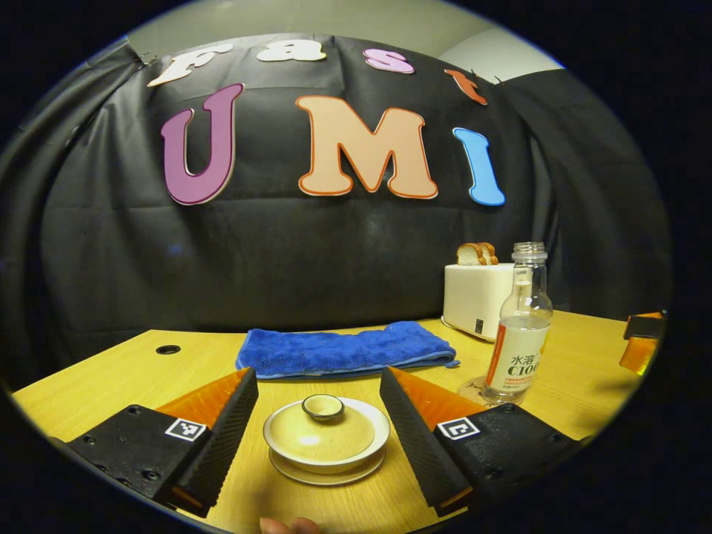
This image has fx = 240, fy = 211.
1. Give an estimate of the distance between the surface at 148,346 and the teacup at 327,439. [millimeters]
The distance is about 467 millimetres.
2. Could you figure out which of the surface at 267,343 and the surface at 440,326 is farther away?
The surface at 440,326 is deeper.
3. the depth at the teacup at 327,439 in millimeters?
Estimated at 111 millimetres.
